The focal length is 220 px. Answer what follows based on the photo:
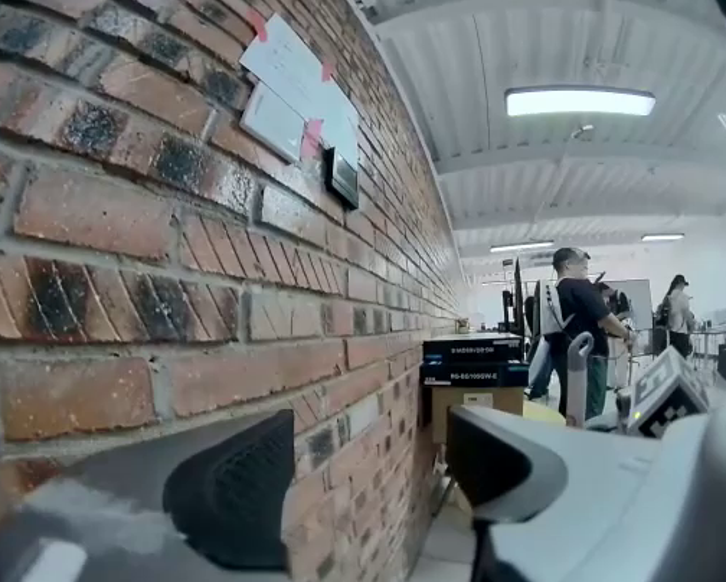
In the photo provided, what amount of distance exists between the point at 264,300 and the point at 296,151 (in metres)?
0.197

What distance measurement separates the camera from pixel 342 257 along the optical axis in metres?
0.354

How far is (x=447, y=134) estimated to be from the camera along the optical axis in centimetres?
170.2

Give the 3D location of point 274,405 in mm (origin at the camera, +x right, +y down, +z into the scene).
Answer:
(-95, 122, 206)

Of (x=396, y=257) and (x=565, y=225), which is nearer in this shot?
(x=396, y=257)

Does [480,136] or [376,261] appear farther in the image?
[480,136]

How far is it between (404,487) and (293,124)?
0.904 meters

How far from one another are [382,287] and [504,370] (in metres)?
0.501

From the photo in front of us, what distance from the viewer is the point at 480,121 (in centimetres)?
149.9

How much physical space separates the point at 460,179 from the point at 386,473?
9.171 feet

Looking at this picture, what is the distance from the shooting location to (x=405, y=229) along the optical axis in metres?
0.714

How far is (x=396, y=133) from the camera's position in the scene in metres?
0.782

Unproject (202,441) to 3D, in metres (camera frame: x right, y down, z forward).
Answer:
(-0.060, 0.055, 0.059)

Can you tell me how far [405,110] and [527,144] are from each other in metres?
1.557

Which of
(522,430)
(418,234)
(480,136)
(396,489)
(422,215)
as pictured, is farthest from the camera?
(480,136)

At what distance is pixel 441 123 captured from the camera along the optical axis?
158.0cm

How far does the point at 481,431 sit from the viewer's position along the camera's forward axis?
75 millimetres

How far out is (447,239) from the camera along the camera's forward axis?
6.685 feet

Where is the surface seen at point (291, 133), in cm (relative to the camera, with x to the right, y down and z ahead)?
(-9.6, -21.3, 25.2)

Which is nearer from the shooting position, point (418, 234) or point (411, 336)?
point (411, 336)

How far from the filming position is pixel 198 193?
155 millimetres

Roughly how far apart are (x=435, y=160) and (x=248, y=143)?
238.3 cm

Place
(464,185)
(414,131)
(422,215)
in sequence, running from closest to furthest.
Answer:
(422,215)
(414,131)
(464,185)
